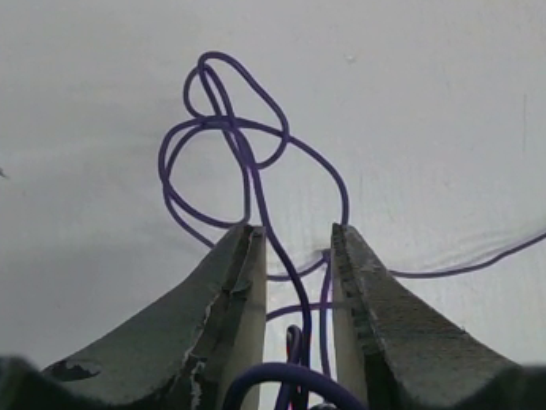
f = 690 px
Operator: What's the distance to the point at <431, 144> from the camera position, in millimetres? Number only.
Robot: 268
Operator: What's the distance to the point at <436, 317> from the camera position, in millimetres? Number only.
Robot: 95
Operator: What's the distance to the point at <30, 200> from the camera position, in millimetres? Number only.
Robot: 238
